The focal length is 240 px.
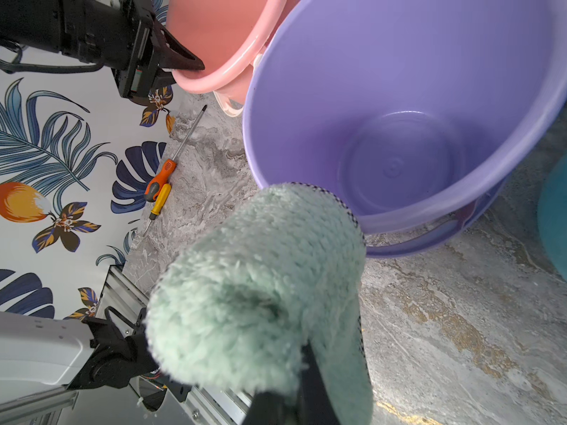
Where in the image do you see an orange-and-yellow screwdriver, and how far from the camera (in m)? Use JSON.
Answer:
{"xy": [161, 180], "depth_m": 0.587}

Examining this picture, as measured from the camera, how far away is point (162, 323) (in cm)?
6.8

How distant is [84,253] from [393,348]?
697mm

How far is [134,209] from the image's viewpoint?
656mm

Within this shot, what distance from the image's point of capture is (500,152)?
10.2 cm

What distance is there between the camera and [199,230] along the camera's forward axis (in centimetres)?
50.5

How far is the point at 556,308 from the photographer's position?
204 mm

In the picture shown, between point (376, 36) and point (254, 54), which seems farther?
point (254, 54)

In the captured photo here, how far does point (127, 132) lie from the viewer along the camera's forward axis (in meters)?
0.61

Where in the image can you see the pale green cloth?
[256,275]

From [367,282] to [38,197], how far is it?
0.66 metres

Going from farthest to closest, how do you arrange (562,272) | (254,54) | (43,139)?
1. (43,139)
2. (254,54)
3. (562,272)

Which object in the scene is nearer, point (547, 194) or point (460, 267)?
point (547, 194)

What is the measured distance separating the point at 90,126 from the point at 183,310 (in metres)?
0.66

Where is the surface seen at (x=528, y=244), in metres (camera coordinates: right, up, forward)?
(0.240, -0.029, 0.223)

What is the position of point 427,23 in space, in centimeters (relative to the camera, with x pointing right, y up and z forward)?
(11.6, 14.2, 18.4)

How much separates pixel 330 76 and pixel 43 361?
45.9cm

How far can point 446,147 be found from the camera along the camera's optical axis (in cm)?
22.6

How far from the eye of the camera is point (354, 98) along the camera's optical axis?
252mm
